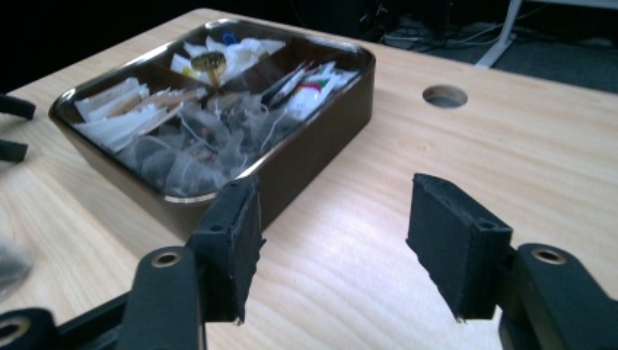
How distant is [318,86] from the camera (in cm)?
31.2

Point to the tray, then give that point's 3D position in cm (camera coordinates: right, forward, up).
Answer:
[306,159], at (-0.1, 27.0, 1.3)

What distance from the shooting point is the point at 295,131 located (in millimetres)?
245

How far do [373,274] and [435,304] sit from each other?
0.04m

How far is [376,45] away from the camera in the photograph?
0.47 metres

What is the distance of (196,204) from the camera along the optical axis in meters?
0.21

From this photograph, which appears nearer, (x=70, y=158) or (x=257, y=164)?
(x=257, y=164)

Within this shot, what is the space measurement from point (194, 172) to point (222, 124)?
0.06m

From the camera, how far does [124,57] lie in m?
0.53

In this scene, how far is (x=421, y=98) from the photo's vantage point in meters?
0.37

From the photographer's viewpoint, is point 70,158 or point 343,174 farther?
point 70,158

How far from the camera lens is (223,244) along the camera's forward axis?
0.07 meters

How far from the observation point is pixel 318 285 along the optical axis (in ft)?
0.74

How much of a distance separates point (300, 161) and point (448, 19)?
1.70m

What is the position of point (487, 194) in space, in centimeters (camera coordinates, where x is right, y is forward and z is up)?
(15.1, 26.6, -1.7)

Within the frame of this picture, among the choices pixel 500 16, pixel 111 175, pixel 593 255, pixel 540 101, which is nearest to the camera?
pixel 593 255

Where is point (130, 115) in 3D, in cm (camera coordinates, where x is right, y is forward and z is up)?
(-16.8, 29.8, 5.6)

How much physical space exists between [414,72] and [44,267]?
0.44m
